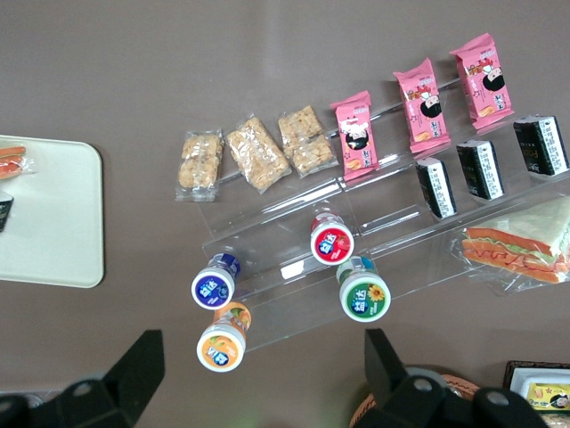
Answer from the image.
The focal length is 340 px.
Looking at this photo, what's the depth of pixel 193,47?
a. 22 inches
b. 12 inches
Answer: a
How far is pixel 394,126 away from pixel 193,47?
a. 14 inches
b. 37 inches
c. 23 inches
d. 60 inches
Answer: a
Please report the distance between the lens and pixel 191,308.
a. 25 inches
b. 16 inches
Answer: a
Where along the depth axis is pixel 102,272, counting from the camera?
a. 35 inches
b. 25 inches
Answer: b
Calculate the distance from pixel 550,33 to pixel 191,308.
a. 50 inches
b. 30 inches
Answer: b
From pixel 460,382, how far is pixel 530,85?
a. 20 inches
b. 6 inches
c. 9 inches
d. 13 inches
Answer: a
